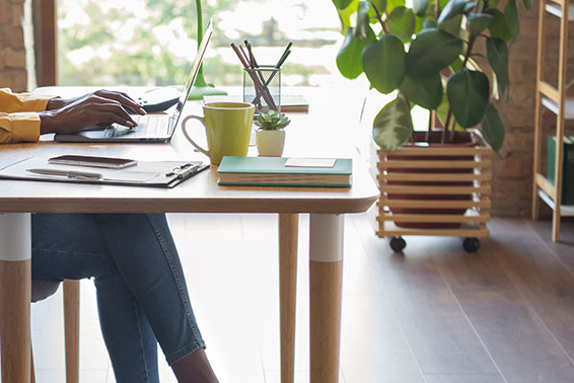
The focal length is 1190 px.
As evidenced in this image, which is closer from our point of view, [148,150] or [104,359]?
[148,150]

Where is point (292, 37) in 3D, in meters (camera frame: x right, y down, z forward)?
(0.02, -0.57, 4.38)

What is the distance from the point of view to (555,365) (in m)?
2.98

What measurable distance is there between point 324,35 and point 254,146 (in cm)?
222

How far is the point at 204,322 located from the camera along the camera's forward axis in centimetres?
325

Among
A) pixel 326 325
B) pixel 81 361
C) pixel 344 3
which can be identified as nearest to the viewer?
pixel 326 325

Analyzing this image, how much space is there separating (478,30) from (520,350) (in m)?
1.05

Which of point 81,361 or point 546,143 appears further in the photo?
point 546,143

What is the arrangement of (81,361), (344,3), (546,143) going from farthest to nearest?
(546,143) → (344,3) → (81,361)

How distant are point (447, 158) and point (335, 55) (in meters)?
0.59

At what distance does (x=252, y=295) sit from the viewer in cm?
346

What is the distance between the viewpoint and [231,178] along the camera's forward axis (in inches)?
74.6

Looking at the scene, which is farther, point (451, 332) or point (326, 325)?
point (451, 332)

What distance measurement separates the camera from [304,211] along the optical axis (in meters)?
1.84

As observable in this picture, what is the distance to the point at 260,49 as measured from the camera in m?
4.35

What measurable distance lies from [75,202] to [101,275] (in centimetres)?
37

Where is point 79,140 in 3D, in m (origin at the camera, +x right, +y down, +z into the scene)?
(-0.38, -0.09, 2.16)

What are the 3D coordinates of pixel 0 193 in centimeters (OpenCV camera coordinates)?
(-44, 0, 182)

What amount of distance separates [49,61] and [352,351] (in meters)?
1.86

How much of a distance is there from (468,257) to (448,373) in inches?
37.3

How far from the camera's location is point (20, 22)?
4.13m

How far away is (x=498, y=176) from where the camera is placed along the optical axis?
14.1ft

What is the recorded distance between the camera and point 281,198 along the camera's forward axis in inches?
72.1
